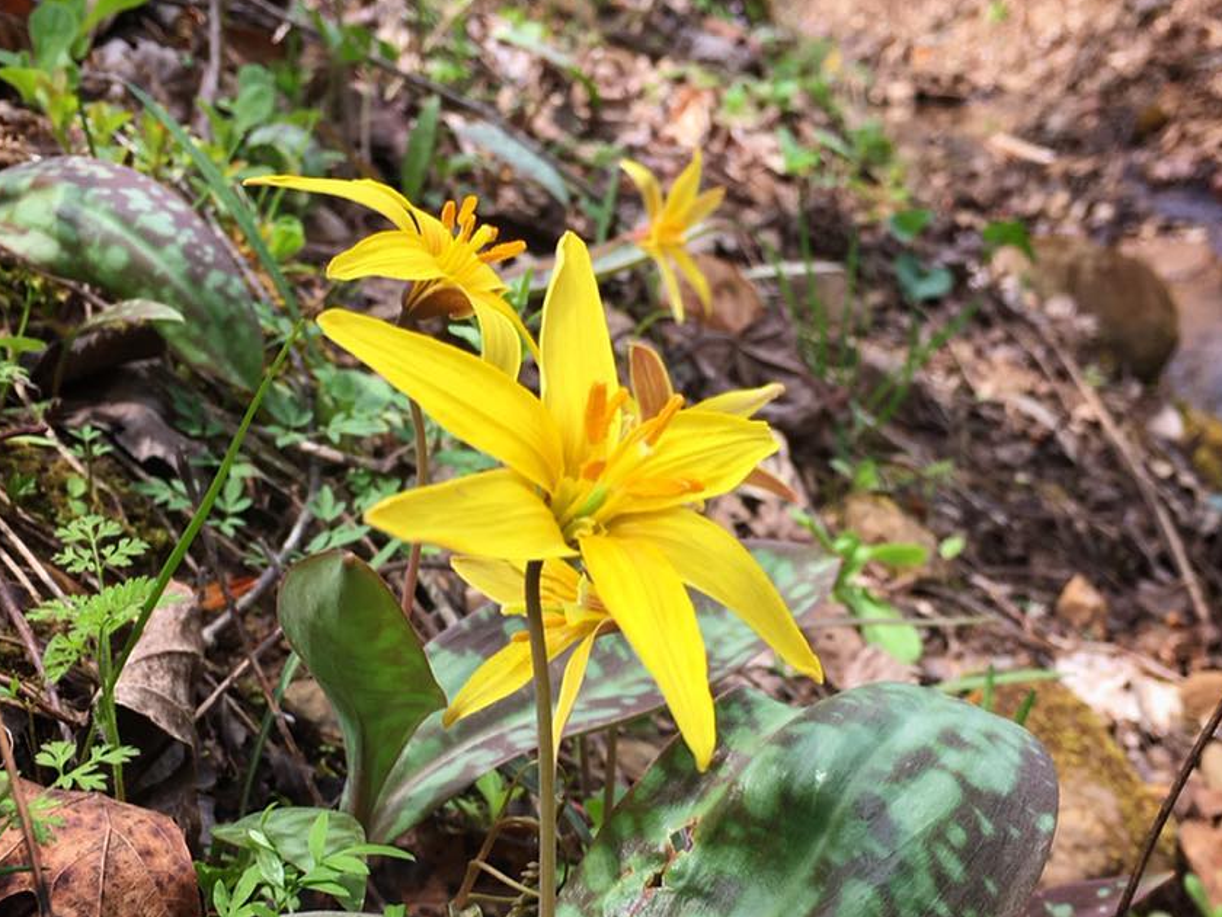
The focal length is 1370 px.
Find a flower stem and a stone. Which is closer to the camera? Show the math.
Flower stem: at (547, 868), depth: about 15.2 cm
Stone: at (1113, 300), depth: about 94.8 cm
Compare the depths: 15.2 < 94.8
Answer: flower stem
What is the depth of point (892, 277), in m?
0.726
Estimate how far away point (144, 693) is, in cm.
22.1
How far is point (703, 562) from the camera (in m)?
0.162
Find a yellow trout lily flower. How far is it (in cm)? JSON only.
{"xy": [588, 485], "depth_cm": 16.0}
